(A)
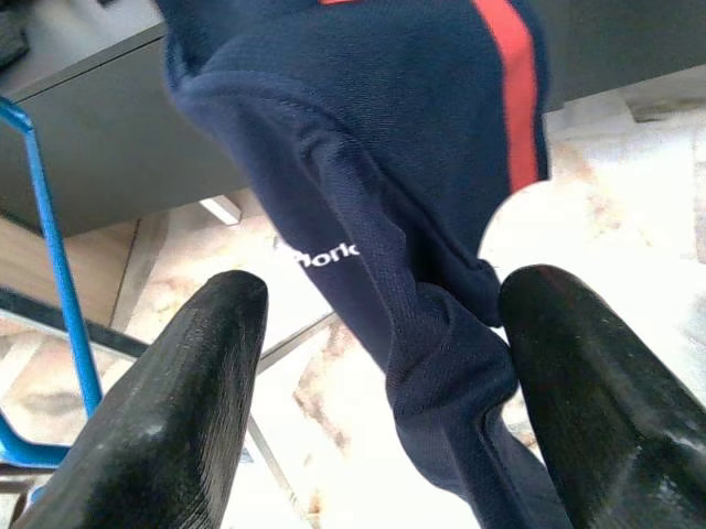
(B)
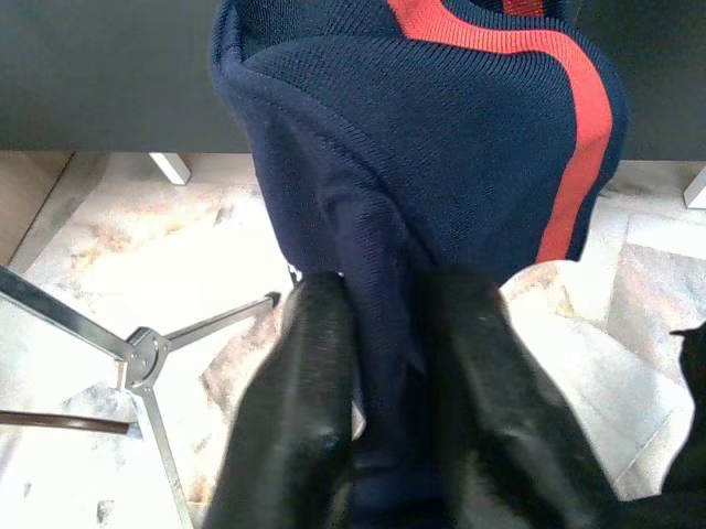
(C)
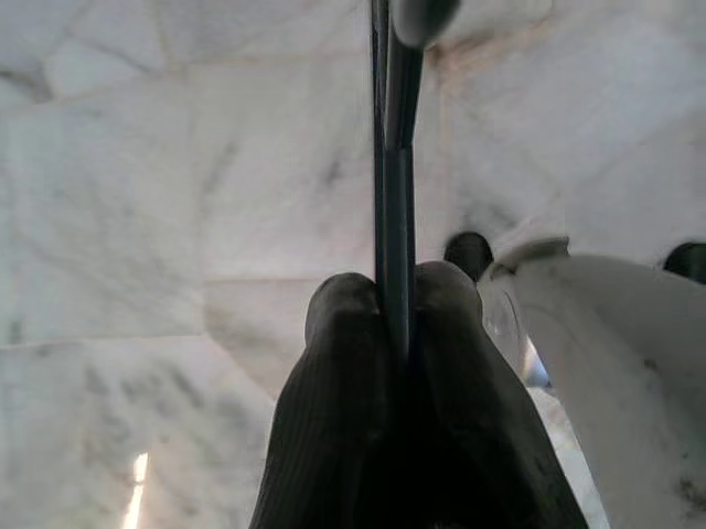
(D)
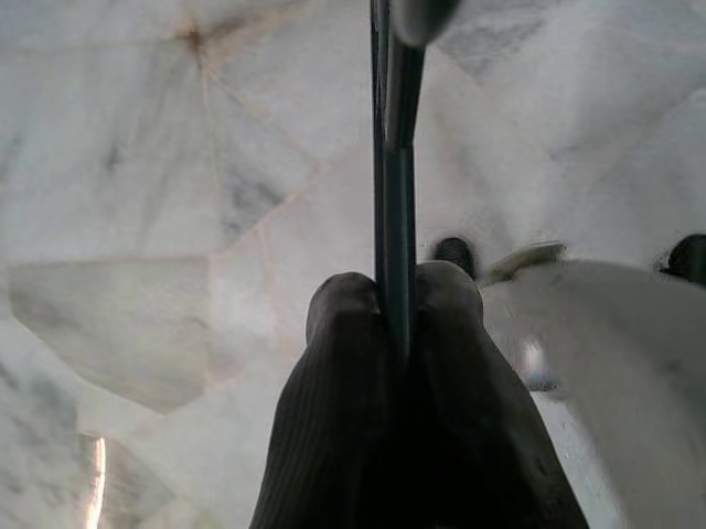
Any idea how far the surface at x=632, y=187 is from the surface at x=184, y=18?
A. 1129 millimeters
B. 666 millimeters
B
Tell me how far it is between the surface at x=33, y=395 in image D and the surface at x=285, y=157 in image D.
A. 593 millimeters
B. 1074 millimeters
A
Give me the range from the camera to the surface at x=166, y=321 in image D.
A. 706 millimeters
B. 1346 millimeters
A
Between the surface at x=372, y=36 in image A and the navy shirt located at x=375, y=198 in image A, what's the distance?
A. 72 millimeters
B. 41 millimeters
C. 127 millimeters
B
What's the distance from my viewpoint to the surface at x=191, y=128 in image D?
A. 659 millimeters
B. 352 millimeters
A
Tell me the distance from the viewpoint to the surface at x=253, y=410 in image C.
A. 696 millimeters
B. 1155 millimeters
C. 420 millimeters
A
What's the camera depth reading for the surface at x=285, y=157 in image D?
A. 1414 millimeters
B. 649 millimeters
B
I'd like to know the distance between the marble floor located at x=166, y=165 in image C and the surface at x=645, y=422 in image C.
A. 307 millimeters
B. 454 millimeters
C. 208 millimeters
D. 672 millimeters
D
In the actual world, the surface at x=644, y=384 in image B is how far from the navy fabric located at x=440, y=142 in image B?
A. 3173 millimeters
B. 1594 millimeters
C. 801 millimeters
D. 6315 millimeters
C
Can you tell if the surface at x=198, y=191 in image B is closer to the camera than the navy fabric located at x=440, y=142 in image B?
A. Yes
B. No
B
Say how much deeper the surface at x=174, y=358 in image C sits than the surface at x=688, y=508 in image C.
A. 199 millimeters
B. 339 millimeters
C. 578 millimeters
C
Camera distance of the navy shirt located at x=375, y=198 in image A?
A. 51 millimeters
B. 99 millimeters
B
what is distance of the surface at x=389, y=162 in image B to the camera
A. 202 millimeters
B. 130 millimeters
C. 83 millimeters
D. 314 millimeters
C
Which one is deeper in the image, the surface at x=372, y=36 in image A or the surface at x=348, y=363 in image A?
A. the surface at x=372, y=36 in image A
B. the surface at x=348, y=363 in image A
B
